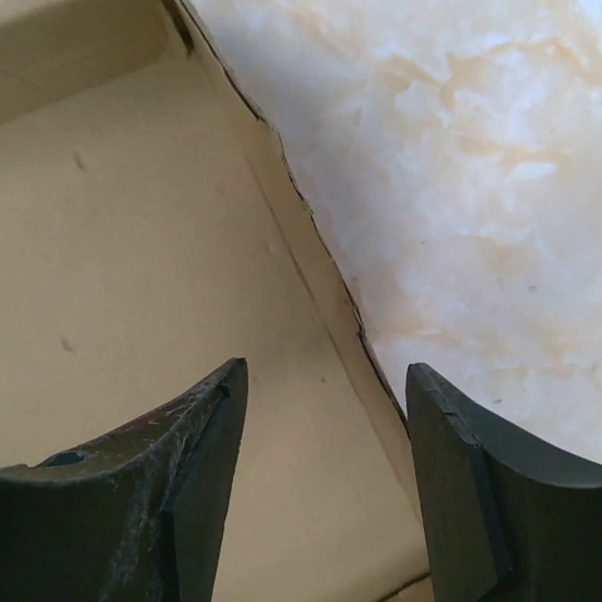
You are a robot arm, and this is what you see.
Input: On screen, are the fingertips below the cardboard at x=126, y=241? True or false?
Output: true
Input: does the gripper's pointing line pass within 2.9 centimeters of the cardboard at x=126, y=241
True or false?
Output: false
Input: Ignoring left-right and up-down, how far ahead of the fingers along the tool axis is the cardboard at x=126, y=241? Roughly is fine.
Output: 2 inches
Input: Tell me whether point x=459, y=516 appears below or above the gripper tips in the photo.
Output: below
